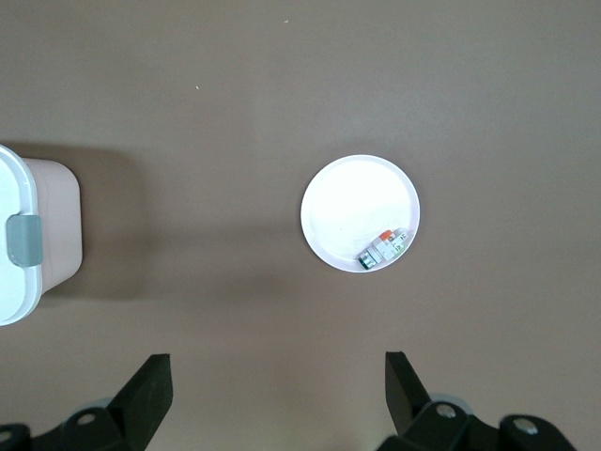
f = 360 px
(1) Tell me how far into the scene the spot at pixel column 125, row 361 sits, measured from the camera. Round it.
Solution: 25 inches.
(2) What's the distance to the spot at pixel column 203, row 315 from the camera position? Round it.
Solution: Its depth is about 24 inches.
(3) Tell me how far into the scene the spot at pixel column 52, row 211 sits, measured from the camera. Round it.
Solution: About 20 inches.
(4) Need depth of the spot at pixel column 262, row 101 from the camera. Round it.
Solution: 22 inches or so.
